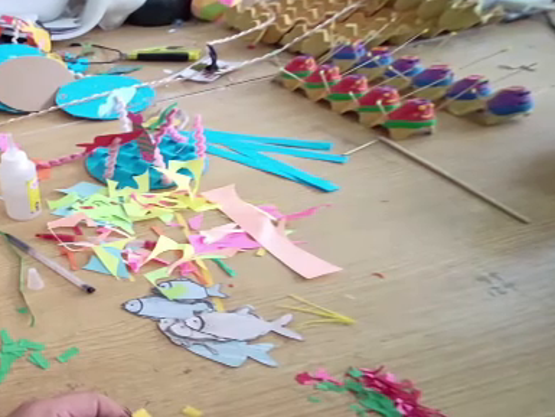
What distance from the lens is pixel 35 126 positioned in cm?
63.0

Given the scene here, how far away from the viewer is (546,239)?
0.584m

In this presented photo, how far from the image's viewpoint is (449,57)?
945mm

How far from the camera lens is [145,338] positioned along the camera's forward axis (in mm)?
368

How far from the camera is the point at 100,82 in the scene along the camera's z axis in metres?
0.745

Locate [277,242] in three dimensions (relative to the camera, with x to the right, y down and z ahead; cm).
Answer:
(0.3, 4.2, 50.5)

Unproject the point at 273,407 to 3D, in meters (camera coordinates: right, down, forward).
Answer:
(0.004, 0.182, 0.354)

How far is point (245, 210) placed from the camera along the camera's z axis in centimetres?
53.5

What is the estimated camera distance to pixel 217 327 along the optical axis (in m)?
0.396

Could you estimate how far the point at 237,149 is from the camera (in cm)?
64.2

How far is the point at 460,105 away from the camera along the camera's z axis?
77.7cm
